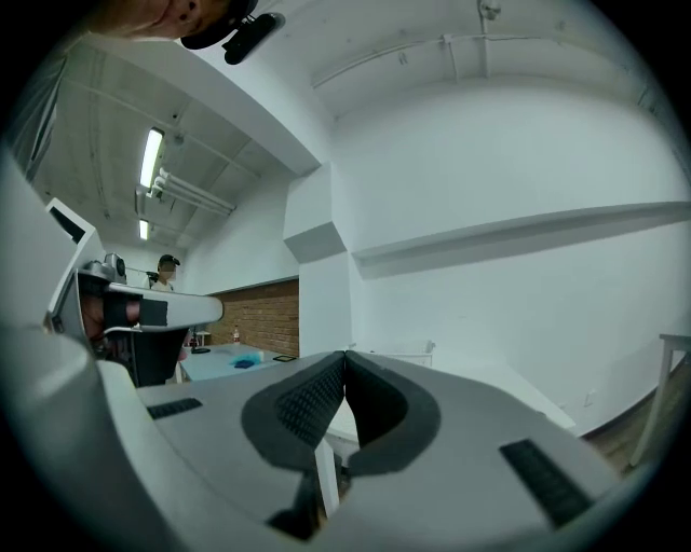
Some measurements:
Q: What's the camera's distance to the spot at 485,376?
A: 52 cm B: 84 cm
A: A: 52 cm
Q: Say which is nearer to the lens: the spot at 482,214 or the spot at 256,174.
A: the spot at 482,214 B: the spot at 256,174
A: A: the spot at 482,214
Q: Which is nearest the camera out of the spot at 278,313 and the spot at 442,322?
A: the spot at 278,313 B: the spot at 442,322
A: B: the spot at 442,322
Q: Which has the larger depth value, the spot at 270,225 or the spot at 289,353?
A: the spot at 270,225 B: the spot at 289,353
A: A: the spot at 270,225
